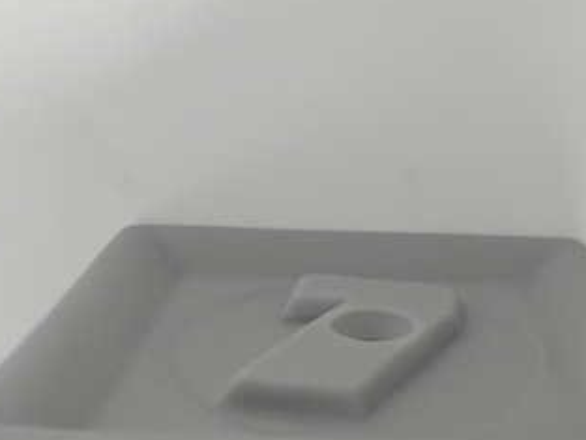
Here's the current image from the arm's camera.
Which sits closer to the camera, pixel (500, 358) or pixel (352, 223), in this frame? Pixel (500, 358)
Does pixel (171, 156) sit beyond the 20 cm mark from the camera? No
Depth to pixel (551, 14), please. 10.3 cm
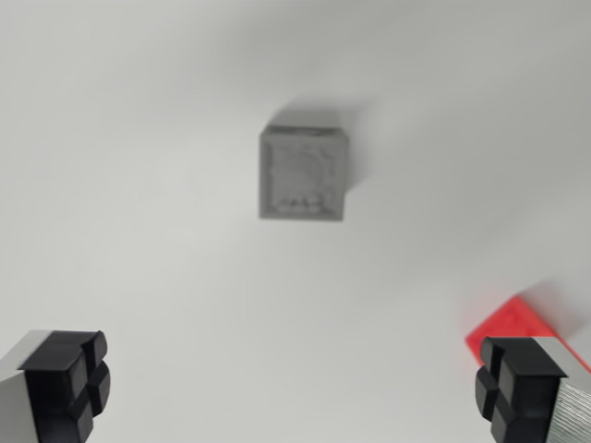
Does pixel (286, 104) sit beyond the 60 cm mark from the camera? No
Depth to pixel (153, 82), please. 32.3 cm
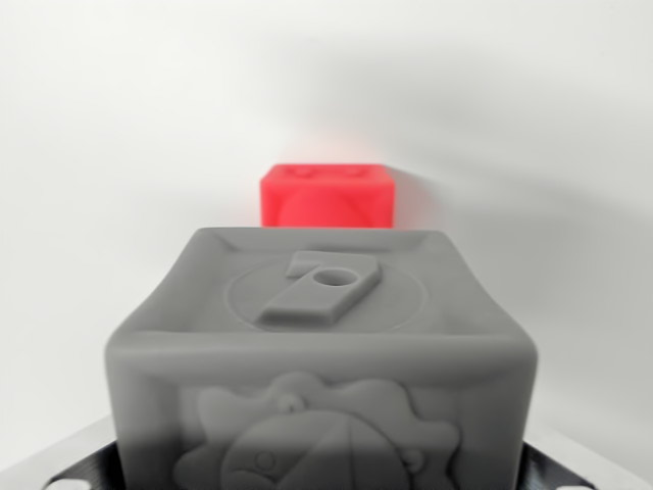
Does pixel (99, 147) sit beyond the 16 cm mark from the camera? Yes
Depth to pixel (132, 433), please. 7.3 cm
